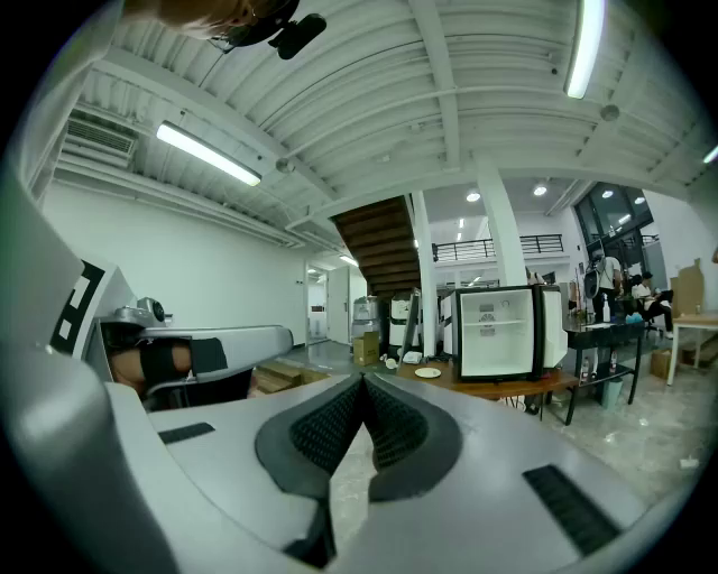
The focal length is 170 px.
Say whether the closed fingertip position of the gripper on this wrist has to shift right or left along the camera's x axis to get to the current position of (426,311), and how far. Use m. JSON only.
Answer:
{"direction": "right", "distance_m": 0.901}

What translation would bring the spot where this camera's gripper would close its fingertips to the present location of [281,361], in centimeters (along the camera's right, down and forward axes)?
(-173.8, 148.4, 328.0)

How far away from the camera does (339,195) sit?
109.48 inches

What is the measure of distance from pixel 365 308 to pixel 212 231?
3.582 m

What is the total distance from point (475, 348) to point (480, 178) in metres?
2.328

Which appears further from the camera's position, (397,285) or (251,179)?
(397,285)

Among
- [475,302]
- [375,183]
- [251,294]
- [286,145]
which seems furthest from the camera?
[251,294]

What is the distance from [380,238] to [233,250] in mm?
3167

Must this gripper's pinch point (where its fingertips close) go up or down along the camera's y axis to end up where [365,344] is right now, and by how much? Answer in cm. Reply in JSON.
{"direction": "down", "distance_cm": 91.3}

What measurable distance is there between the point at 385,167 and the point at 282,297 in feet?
11.923

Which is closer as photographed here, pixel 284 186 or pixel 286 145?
pixel 286 145

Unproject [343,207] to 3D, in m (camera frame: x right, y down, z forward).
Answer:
(-0.310, -1.508, 2.903)

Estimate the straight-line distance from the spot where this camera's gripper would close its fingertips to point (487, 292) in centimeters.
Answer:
113.4

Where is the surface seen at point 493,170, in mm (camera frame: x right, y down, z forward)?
(1816, -1659, 1710)

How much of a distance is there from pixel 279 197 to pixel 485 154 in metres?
3.508

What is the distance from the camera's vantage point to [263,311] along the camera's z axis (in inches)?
142.69

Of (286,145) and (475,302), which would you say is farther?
(286,145)

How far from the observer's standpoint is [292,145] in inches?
70.58

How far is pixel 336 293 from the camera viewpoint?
5351 mm

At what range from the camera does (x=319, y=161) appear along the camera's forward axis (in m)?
2.141

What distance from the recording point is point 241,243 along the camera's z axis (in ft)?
10.605

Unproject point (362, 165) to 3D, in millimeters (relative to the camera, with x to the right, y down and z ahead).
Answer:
(29, -1921, 2262)

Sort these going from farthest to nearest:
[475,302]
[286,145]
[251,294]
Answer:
[251,294] > [286,145] > [475,302]

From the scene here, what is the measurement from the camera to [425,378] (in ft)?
3.517

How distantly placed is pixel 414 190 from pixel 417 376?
103.01 inches

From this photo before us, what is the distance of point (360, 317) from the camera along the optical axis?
3652 mm

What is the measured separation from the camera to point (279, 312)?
13.181ft
